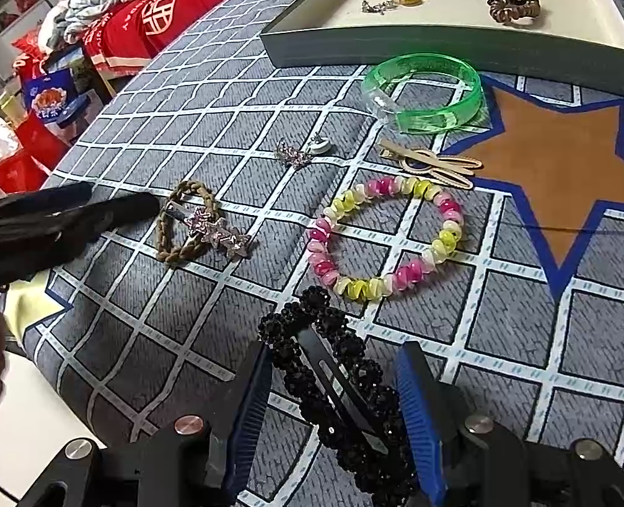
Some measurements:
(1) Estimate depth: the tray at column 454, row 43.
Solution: About 21 centimeters.
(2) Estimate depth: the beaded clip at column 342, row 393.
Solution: About 11 centimeters.
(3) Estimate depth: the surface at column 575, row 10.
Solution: About 24 centimeters.
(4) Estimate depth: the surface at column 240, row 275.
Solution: About 19 centimeters.
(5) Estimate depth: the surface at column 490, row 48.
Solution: About 20 centimeters.
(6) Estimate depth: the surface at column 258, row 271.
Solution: About 19 centimeters.
